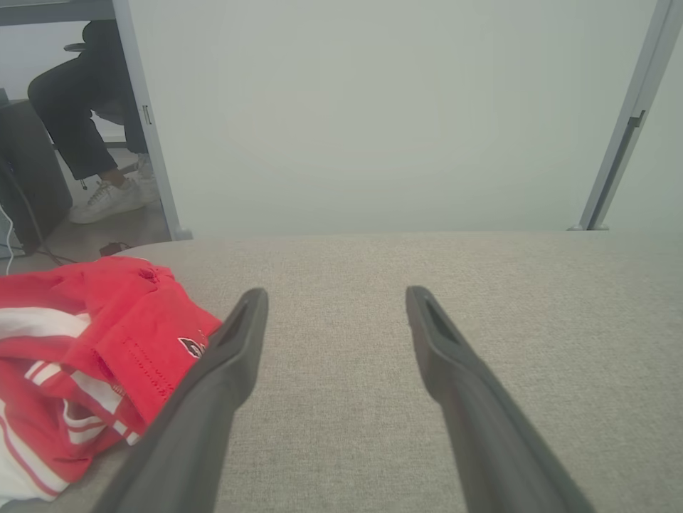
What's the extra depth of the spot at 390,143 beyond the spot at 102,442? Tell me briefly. By about 54cm.
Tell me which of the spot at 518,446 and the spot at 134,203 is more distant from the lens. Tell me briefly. The farther one is the spot at 134,203.
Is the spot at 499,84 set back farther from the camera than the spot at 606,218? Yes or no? No
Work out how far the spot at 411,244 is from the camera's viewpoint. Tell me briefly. It's 47cm away.
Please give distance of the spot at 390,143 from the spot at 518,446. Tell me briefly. Around 75cm.
